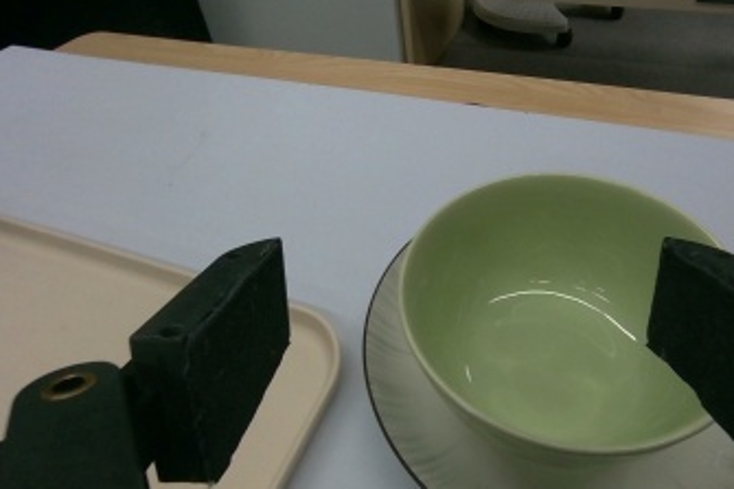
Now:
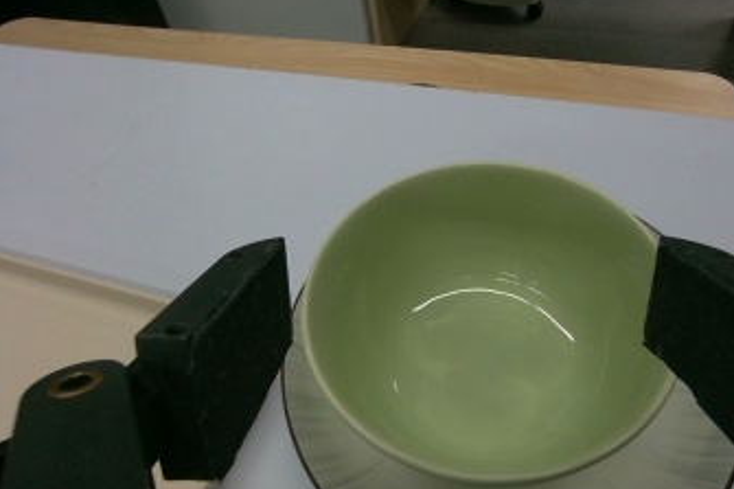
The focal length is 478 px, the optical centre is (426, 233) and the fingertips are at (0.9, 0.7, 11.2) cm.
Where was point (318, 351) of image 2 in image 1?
[413, 335]
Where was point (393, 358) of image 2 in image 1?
[464, 351]
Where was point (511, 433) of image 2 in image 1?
[578, 426]
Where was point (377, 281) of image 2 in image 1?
[454, 279]
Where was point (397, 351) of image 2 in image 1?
[468, 345]
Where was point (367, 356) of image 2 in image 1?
[443, 346]
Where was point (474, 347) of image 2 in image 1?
[540, 345]
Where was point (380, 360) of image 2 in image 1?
[454, 351]
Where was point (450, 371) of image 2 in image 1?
[518, 366]
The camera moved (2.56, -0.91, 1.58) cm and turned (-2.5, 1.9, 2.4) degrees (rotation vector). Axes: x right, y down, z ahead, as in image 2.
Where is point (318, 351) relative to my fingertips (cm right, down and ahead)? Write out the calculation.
Same point in image 1: (413, 335)
Lens distortion: small
Corrected for the turn = (413, 335) rotated by (2.5, -1.9, -2.4) degrees = (401, 314)
Shift in x = 401 - 318 = 83 px
Pixels from centre = 401 - 426 = -25 px
Depth = (focal length * move right - pixels from centre * move ahead) / shift = (478 * 2.56 - (-25) * 1.58) / 83 = (1223.68 - (-39.5)) / 83 = 1263.18 / 83 = 15.2 cm
Right of the camera = (x - centre x) * depth / focal length = (318 - 426) * 15.2 / 478 = -3.4 cm
Down from the camera = (y - centre y) * depth / focal length = (351 - 233) * 15.2 / 478 = 3.8 cm
Offset = (right, down, depth) - fingertips = (-3.4, 3.8, 15.2) - (0.9, 0.7, 11.2) = (-4.3, 3.1, 4.0) cm
Would the fingertips close on that exact spot? no
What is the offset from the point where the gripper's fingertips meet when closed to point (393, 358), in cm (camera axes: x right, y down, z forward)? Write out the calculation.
Same point in image 1: (464, 351)
Lens distortion: small
Corrected for the turn = (464, 351) rotated by (2.5, -1.9, -2.4) degrees = (452, 328)
Shift in x = 452 - 393 = 59 px
Pixels from centre = 452 - 426 = 26 px
Depth = (focal length * move right - pixels from centre * move ahead) / shift = (478 * 2.56 - 26 * 1.58) / 59 = (1223.68 - 41.08) / 59 = 1182.6 / 59 = 20.0 cm
Right of the camera = (x - centre x) * depth / focal length = (393 - 426) * 20.0 / 478 = -1.4 cm
Down from the camera = (y - centre y) * depth / focal length = (358 - 233) * 20.0 / 478 = 5.2 cm
Offset = (right, down, depth) - fingertips = (-1.4, 5.2, 20.0) - (0.9, 0.7, 11.2) = (-2.3, 4.5, 8.8) cm
Would the fingertips close on that exact spot? no
